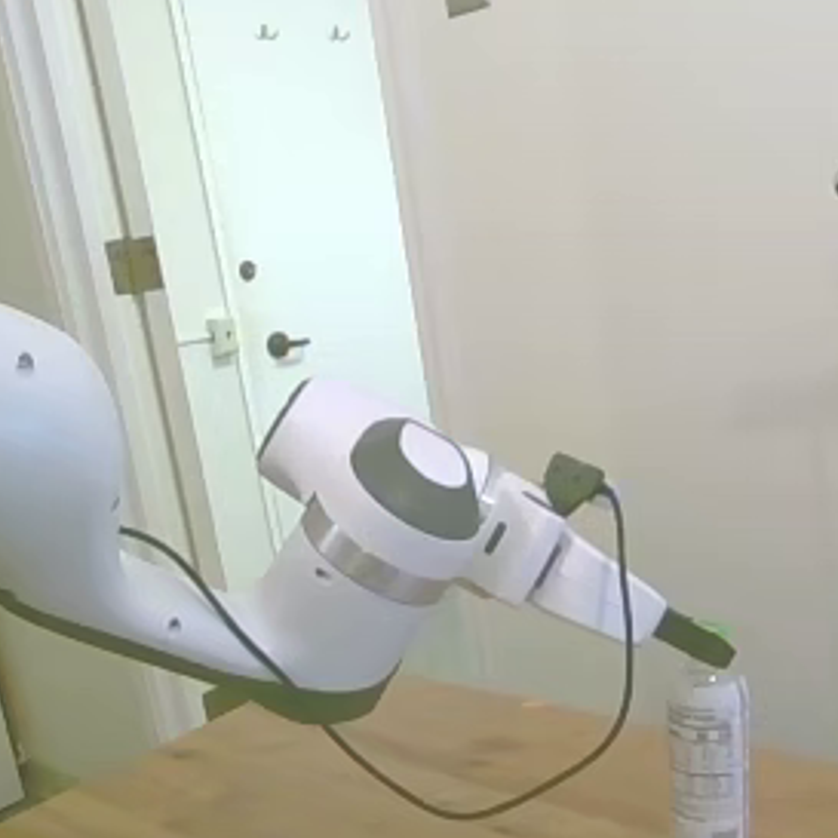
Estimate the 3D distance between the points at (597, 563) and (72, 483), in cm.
31.9
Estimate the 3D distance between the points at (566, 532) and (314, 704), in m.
0.183
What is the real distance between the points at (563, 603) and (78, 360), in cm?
32.0
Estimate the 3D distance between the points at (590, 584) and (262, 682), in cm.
20.2
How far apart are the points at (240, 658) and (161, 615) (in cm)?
5.7
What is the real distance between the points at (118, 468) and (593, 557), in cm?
29.4
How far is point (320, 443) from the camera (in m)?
0.706
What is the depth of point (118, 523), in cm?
57.6
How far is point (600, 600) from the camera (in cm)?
73.6
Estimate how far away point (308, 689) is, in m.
0.690
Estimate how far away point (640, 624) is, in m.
0.743
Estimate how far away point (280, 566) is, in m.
0.696
